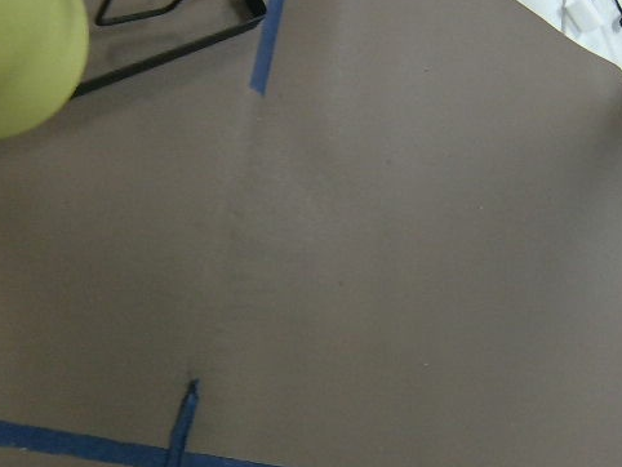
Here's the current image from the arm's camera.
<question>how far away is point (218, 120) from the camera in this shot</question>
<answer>33.6 centimeters</answer>
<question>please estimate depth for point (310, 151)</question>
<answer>36.3 centimeters</answer>
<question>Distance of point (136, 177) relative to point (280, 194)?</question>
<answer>8.2 centimeters</answer>
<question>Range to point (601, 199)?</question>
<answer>51.0 centimeters</answer>
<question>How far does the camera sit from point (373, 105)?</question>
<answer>39.7 centimeters</answer>
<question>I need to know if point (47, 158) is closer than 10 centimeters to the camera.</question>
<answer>no</answer>
